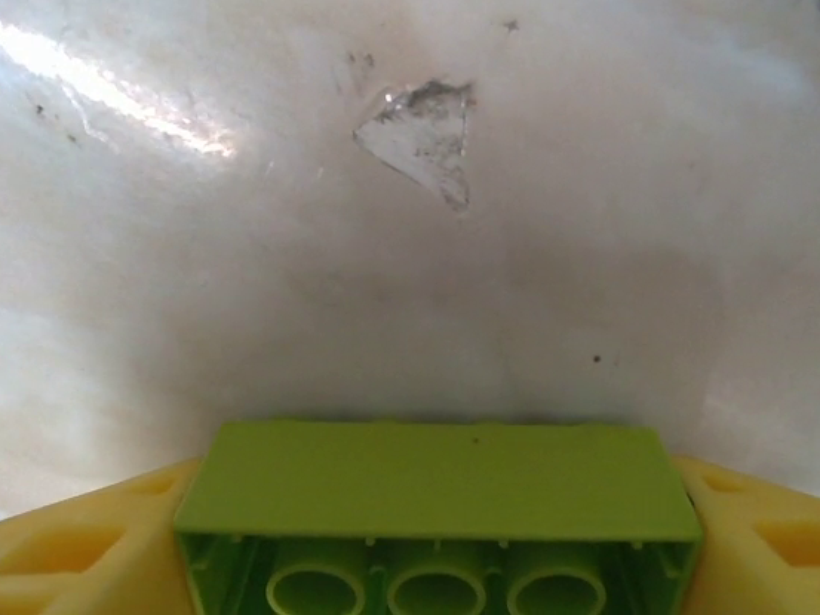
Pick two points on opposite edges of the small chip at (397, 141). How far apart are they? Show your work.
Real size: about 1.3 cm
Endpoints: (354, 139), (464, 146)
Size in pixels = sqrt((464 - 354)^2 + (146 - 139)^2) = 110 px
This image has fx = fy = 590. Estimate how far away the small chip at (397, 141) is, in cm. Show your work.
Distance = focal length * real size / size in pixels = 590 * 1.3 / 110 = 7.0 cm
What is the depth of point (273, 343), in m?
0.085
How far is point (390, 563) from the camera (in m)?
0.076
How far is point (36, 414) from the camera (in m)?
0.091
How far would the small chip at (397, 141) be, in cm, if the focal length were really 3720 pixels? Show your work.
Distance = focal length * real size / size in pixels = 3720 * 1.3 / 110 = 44.0 cm
